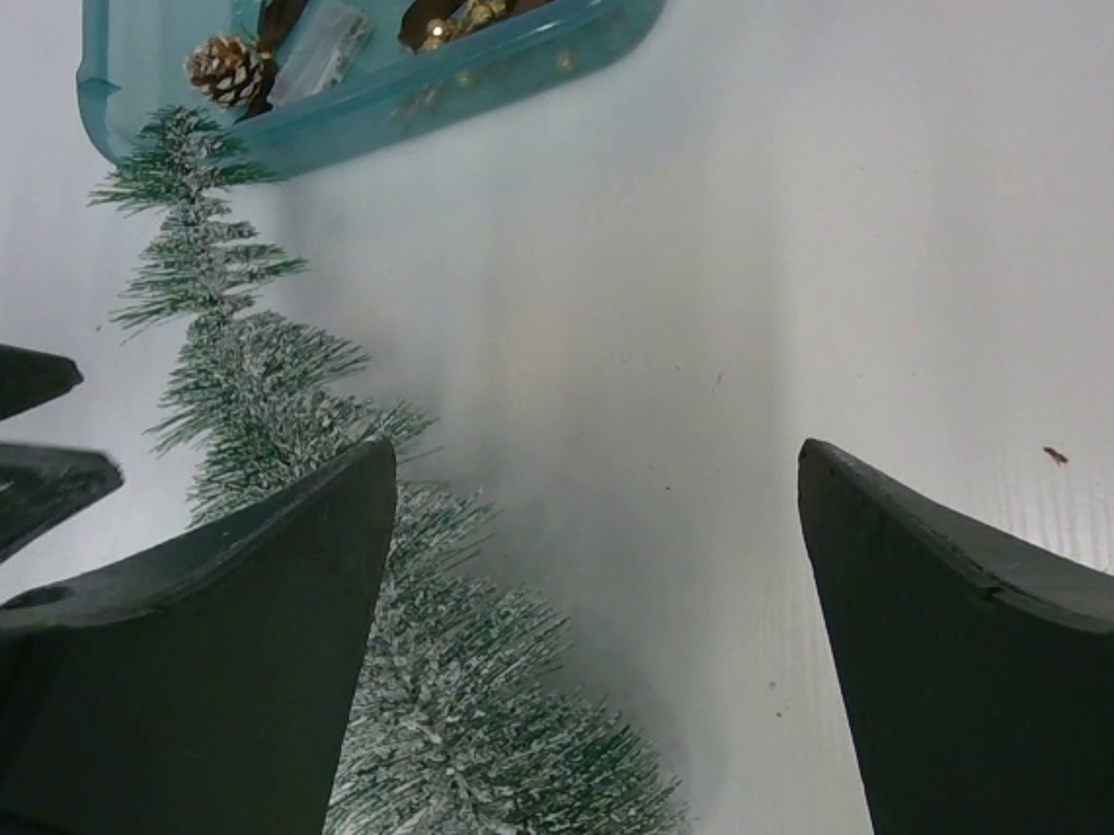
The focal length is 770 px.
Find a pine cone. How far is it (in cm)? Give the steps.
Pixel: (225, 67)
Endpoints: (205, 93), (250, 47)
Apparent span = √((250 - 205)² + (93 - 47)²) = 64 px
Physical span ≈ 4.1 cm
Distance from the camera = focal length × physical span / apparent span = 770 × 4.1 / 64 = 49.3 cm
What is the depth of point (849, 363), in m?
0.352
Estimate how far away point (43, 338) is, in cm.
54.0
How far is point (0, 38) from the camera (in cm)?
63.8
